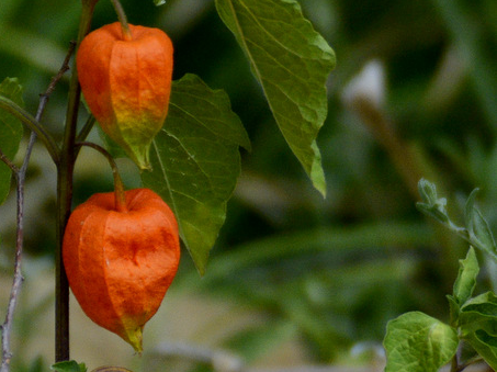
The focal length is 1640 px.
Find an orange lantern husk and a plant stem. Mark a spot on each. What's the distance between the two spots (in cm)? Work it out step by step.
Orange lantern husk: pixel (122, 259), depth ≈ 54.8 cm
Plant stem: pixel (64, 282), depth ≈ 58.4 cm
Offset across the image ≈ 2.3 cm
Depth offset = 58.4 - 54.8 = 3.6 cm
Total distance = √(offset across the image² + depth offset²) = √(2.3² + 3.6²) = 4.3 cm
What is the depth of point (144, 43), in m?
0.537
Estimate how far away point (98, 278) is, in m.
0.546
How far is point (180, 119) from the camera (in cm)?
61.1
